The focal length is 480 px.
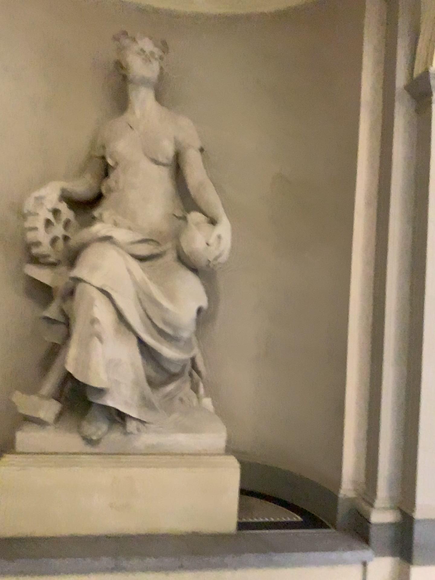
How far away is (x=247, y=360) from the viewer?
424 centimetres

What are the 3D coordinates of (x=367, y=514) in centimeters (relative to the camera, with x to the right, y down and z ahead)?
(102, 155, 331)

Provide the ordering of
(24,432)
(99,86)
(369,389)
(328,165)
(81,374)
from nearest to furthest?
(81,374)
(24,432)
(369,389)
(328,165)
(99,86)

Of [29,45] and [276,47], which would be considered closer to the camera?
[29,45]

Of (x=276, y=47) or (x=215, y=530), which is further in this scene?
(x=276, y=47)

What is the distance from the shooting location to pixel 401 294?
11.1 feet

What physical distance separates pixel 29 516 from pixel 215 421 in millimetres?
1352

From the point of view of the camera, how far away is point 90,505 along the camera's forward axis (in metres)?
3.11

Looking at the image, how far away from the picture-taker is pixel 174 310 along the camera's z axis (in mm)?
3162

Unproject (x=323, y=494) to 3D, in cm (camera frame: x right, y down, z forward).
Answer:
(78, 153, 358)

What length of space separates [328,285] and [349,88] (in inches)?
62.6

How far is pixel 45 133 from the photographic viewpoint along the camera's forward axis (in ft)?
13.3

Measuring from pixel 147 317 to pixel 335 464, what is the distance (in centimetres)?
183

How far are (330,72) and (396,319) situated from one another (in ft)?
6.95

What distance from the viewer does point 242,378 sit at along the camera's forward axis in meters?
4.25

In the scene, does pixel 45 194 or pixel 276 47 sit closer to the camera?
pixel 45 194

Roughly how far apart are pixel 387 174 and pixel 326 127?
79 centimetres

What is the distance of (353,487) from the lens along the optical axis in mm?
3490

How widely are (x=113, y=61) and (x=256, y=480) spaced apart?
388cm

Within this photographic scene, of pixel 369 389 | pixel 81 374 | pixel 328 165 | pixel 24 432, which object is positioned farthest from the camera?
pixel 328 165

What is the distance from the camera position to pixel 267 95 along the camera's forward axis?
4.33 meters

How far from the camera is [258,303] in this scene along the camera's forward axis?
13.9 feet

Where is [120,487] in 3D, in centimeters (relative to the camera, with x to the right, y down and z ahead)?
(-64, 130, 315)
